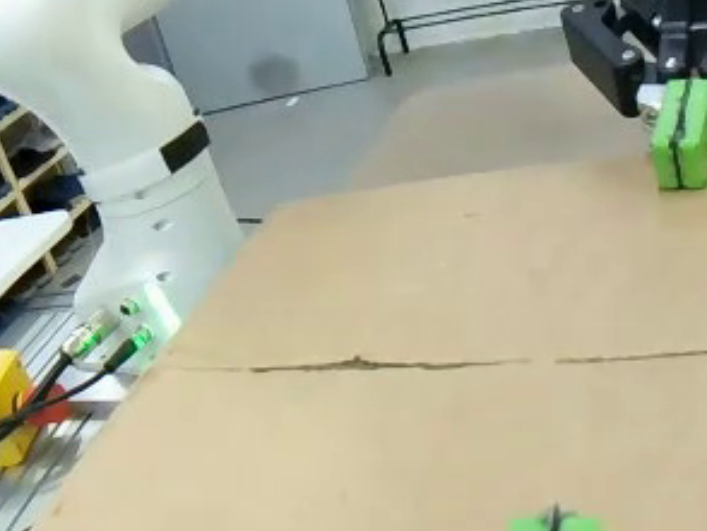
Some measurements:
The distance between the lens and the point at column 152, row 520 is 21.0 cm.
The camera sees the point at column 232, row 32 at a depth of 396.4 cm.
Measured in 3D, the distance from the point at column 537, row 301 to the point at column 429, row 25 is 400.7 cm.
Going straight from the point at column 128, row 13 to the point at column 265, row 347 covers 47.9 cm.
Depth comparison of the point at column 537, row 301 and the point at column 277, row 54: the farther is the point at column 277, row 54.
The depth of the point at column 265, row 347 is 27.0 cm.
The distance between the lens and the point at column 429, row 25 is 406.5 cm.
The distance of the point at column 152, row 520 from the point at column 277, row 54 is about 393.5 cm.
